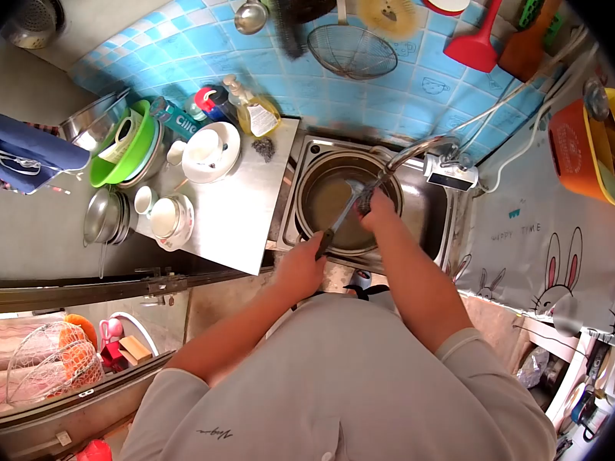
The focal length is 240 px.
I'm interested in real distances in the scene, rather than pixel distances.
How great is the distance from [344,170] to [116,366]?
294.6 centimetres

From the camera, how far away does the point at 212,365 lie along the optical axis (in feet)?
0.93

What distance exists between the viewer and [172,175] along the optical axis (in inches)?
30.91

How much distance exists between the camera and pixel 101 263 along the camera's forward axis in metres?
0.67

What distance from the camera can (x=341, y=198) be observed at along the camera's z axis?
73.8cm

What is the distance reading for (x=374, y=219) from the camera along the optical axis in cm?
49.1

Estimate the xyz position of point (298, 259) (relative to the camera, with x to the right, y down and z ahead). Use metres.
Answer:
(-0.016, 0.052, 0.414)

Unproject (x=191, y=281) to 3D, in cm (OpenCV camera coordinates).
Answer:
(-36.4, 15.8, 66.7)

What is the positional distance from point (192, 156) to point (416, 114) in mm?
638

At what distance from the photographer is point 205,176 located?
0.64 meters

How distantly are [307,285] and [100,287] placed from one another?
425 mm

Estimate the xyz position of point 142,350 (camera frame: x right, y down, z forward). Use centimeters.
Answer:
(-144.1, 104.6, 149.6)

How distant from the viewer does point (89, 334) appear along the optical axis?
4.059 ft

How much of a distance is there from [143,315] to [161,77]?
1832mm

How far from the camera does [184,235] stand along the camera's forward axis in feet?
2.35

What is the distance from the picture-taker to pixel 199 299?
1533 millimetres

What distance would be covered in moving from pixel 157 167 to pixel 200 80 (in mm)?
370

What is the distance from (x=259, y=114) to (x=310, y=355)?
0.60 meters
